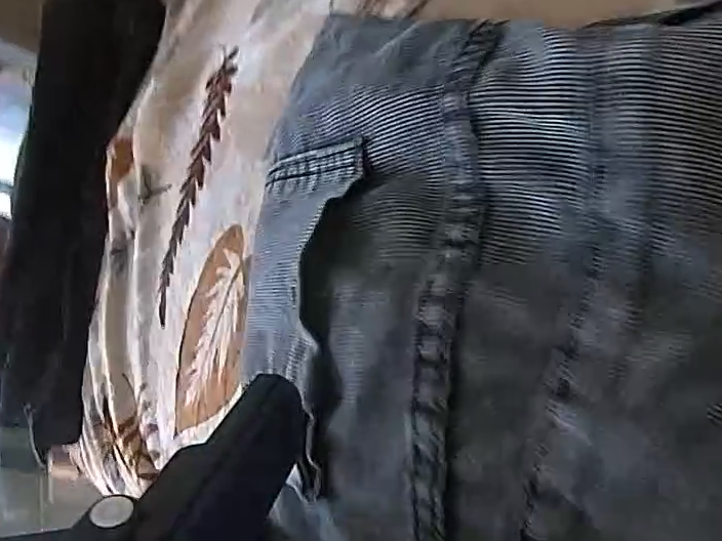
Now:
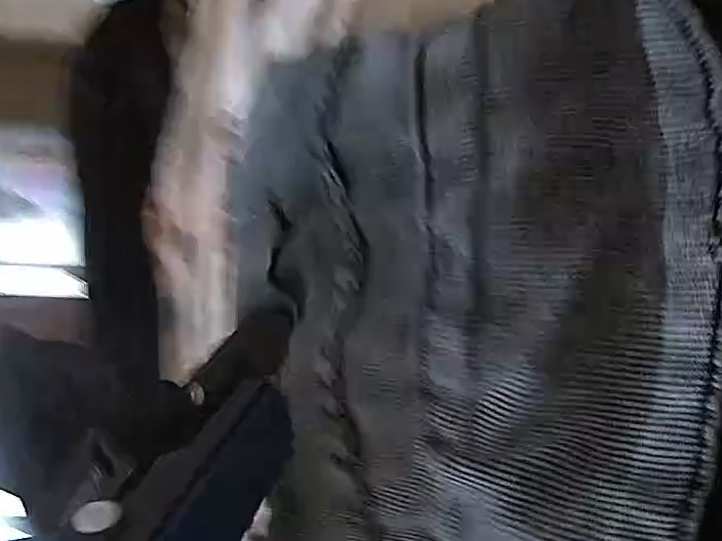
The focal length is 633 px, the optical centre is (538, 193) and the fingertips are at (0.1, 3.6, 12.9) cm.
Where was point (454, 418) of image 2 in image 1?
[601, 377]
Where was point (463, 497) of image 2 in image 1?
[592, 450]
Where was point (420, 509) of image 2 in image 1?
[532, 461]
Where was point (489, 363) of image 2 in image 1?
[651, 332]
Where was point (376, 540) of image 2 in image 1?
[446, 491]
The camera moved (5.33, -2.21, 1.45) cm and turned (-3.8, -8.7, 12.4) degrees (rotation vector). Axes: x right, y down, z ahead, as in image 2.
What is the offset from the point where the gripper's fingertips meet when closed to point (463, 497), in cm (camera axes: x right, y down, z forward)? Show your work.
Match in image 1: (592, 450)
Lens distortion: large, but it has little effect on this depth
Corrected for the turn = (592, 450) rotated by (3.8, 8.7, -12.4) degrees = (738, 382)
Disparity in x = 738 − 463 = 275 px
Pixels from centre = 738 − 538 = 200 px
Depth = (focal length × move right − pixels from centre × move ahead) / disparity = (633 × 5.33 − 200 × 1.45) / 275 = (3373.89 − 290) / 275 = 3083.89 / 275 = 11.2 cm
Right of the camera ≈ -1.5 cm
Down from the camera ≈ 5.9 cm
From the fingertips = (right, down, depth) − fingertips = (-1.5, 5.9, 11.2) − (0.1, 3.6, 12.9) = (-1.6, 2.3, -1.7) cm
Between the fingers? maybe
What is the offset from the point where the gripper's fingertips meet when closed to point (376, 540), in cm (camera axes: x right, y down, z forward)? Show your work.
Match in image 1: (446, 491)
Lens distortion: too large to triangulate
Estimated depth ≈ 14.4 cm
Right of the camera ≈ -4.2 cm
Down from the camera ≈ 9.1 cm
From the fingertips = (right, down, depth) − fingertips = (-4.2, 9.1, 14.4) − (0.1, 3.6, 12.9) = (-4.3, 5.5, 1.5) cm
Between the fingers? no
